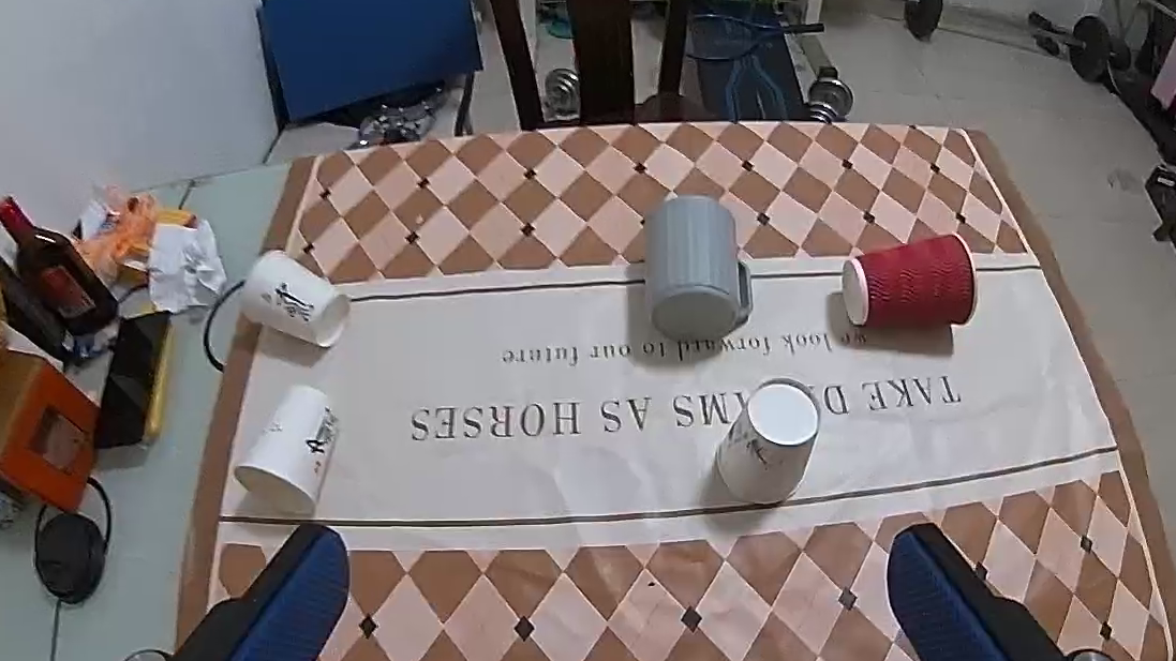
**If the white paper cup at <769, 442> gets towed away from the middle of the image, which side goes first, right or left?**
right

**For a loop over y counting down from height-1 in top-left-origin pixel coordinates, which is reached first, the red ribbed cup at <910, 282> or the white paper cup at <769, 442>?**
the white paper cup

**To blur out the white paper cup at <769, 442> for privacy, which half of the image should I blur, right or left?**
right

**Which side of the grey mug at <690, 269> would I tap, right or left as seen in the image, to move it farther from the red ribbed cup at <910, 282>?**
right

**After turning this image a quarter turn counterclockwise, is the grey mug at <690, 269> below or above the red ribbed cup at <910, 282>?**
below

